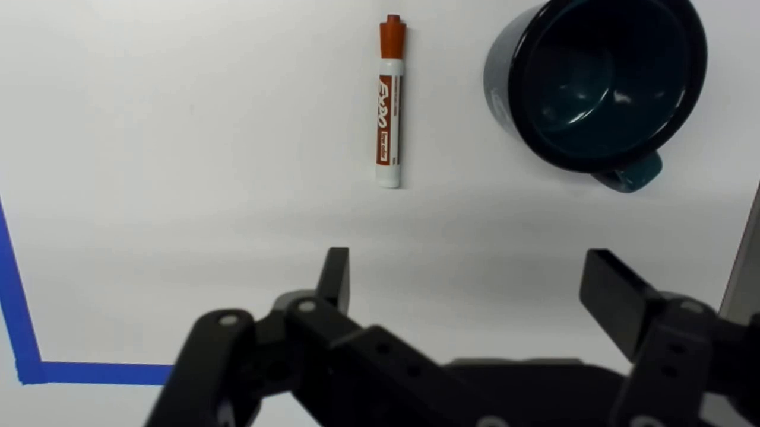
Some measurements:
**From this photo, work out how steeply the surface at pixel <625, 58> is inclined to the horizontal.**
88 degrees.

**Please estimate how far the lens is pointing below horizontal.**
71 degrees.

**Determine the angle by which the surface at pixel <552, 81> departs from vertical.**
85 degrees.

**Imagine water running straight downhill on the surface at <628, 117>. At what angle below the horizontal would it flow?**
86 degrees.

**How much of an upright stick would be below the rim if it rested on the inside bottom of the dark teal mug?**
7.8 centimeters.

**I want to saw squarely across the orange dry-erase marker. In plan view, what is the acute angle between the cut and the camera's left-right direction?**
3 degrees.

